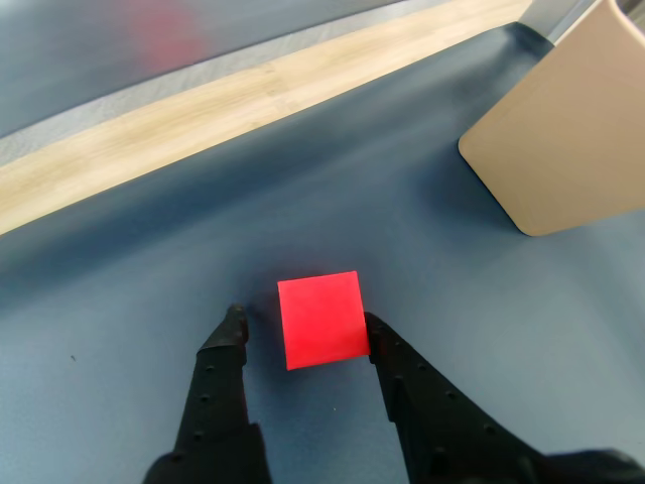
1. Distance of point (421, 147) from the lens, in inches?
8.5 in from the camera.
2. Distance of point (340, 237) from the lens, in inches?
7.3 in from the camera.
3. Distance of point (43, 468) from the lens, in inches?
5.0 in from the camera.
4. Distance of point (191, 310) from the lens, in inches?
6.3 in from the camera.
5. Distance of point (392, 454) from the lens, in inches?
6.1 in from the camera.
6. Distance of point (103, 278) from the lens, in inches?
6.1 in from the camera.
